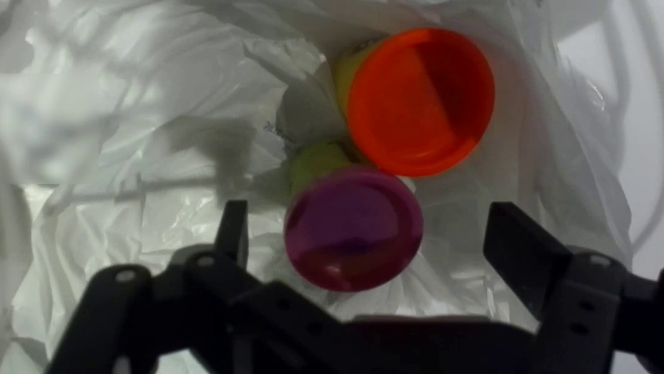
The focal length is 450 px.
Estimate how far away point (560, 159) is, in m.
0.143
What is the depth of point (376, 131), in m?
0.156
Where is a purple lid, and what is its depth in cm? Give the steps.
Position in the image: (354, 222)
Opposite edges: (291, 261), (415, 199)
Apparent span = sqrt((415 - 291)**2 + (261 - 199)**2) = 139 px
Physical span ~ 5.0 cm
Depth = focal length * physical span / apparent span = 450 * 5.0 / 139 = 16.2 cm
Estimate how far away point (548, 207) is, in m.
0.157
